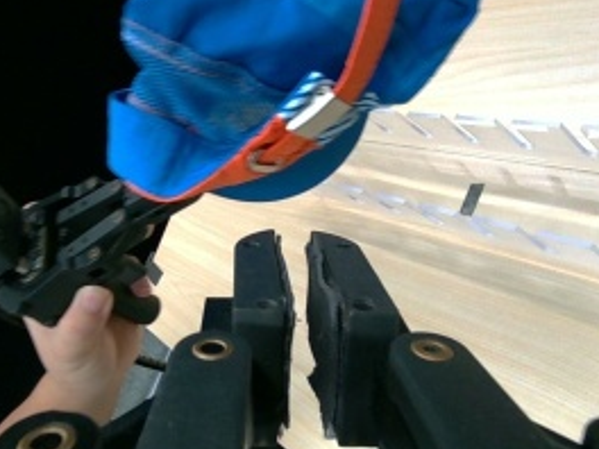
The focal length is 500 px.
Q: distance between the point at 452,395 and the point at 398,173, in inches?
15.4
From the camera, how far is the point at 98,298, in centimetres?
25.6
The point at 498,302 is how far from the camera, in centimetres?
35.2
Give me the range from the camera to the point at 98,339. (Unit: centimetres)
28.7
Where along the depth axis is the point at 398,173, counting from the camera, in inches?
17.4
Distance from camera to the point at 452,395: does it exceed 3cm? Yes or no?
yes
